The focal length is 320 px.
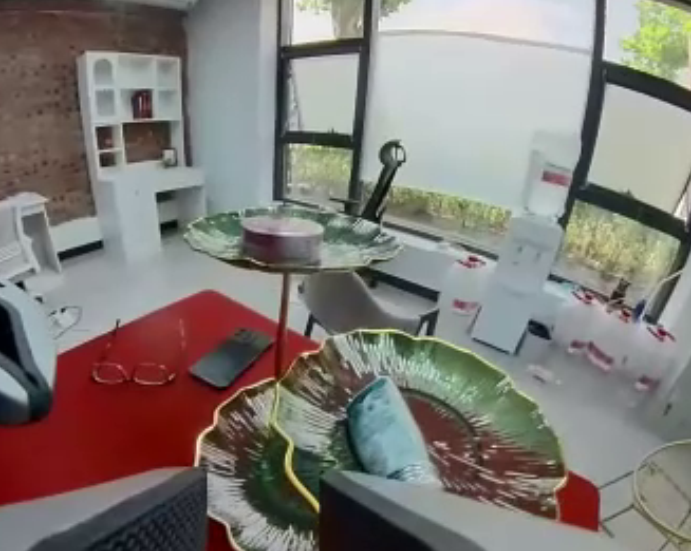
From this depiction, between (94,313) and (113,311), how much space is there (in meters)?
0.142

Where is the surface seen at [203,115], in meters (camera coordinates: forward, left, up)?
(3.193, 1.488, 1.850)

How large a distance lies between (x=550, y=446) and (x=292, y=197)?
352.4cm

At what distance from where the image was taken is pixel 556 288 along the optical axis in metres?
2.184

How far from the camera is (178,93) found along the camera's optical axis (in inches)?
115.07

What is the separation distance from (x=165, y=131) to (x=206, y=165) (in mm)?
602

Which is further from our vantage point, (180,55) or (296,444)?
(180,55)

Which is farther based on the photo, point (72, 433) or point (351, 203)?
point (351, 203)

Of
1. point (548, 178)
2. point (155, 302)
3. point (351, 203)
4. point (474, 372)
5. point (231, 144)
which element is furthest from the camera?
point (231, 144)

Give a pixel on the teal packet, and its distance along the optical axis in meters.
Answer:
[389,429], 0.176 meters

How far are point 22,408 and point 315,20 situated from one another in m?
3.607

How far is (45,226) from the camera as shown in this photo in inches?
70.68

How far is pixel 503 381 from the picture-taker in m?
0.259

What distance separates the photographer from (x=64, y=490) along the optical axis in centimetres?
21.9

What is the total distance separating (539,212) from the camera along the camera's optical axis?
1843mm

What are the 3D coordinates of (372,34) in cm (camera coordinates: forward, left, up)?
(246.7, -31.7, 202.5)

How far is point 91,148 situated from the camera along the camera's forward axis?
2.320 metres

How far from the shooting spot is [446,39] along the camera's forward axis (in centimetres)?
231.7
